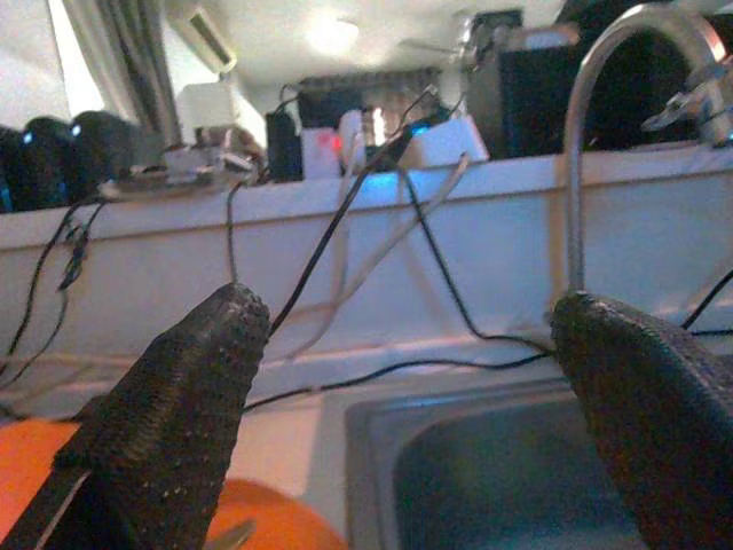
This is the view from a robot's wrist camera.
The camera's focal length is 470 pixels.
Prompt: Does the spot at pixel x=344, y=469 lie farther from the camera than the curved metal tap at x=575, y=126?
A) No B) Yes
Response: A) No

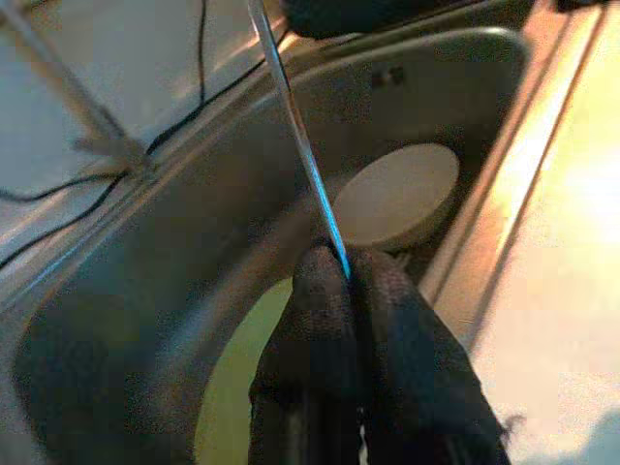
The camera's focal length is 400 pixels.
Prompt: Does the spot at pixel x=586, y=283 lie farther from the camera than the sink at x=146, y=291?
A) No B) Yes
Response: A) No

